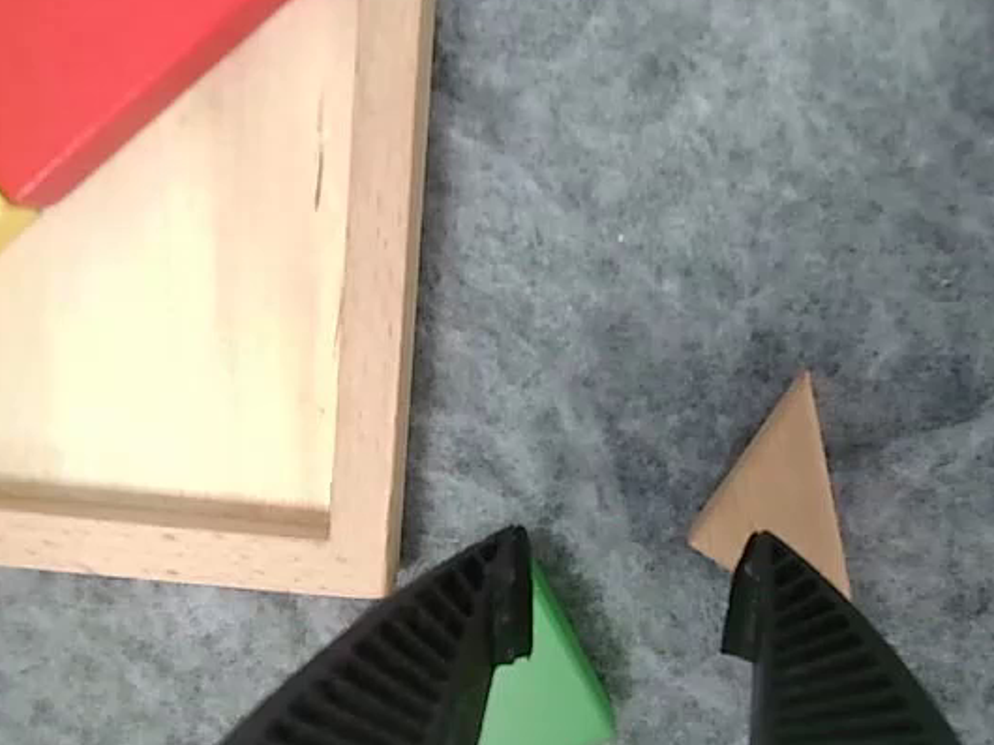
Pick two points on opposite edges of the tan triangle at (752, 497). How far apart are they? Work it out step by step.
Real size ≈ 2.1 cm
Edge pixels: (703, 507), (832, 483)
Size in the image = √((832 - 703)² + (507 - 483)²) = 131 px
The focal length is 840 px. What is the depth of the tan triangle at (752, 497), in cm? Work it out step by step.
Depth = focal length · real size / size in the image = 840 · 2.1 / 131 = 13.5 cm
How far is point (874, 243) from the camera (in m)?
0.141
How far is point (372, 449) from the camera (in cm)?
13.8
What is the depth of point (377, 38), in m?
0.127
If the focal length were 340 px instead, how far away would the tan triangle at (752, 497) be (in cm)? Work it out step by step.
Depth = focal length · real size / size in the image = 340 · 2.1 / 131 = 5.5 cm
